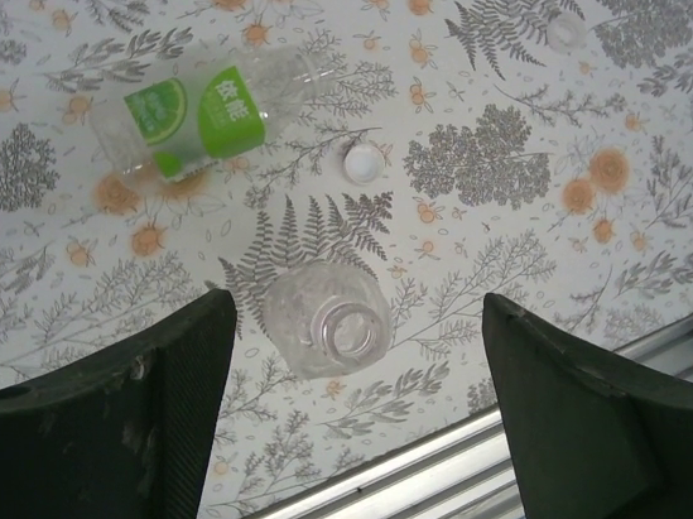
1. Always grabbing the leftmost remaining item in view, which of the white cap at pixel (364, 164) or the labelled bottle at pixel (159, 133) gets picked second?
the white cap
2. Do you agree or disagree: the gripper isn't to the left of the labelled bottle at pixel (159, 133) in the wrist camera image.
agree
